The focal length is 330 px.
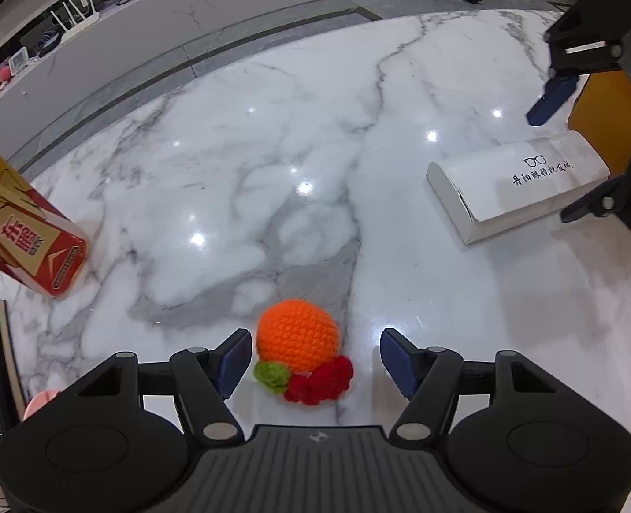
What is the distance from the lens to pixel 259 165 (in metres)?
0.234

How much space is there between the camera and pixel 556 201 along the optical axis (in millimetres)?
178

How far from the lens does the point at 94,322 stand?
19.3 cm

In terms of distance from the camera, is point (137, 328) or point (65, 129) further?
point (65, 129)

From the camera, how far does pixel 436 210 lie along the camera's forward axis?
0.203 metres

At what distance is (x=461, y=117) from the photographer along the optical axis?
23.9 centimetres

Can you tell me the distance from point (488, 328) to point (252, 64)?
1.067 ft

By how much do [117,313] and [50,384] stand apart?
0.090 m

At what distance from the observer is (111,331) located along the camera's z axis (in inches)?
7.45

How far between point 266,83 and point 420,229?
202 mm

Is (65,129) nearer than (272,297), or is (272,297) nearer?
(272,297)

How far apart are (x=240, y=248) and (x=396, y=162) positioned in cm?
12.4

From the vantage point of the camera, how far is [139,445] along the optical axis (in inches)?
1.95

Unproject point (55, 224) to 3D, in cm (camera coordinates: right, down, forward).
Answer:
(-18.3, -2.2, 17.6)

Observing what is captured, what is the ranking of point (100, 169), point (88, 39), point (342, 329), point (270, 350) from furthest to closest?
point (88, 39)
point (100, 169)
point (342, 329)
point (270, 350)

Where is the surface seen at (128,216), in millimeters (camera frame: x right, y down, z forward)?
(-148, -32, 229)

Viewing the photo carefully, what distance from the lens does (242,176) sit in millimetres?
231
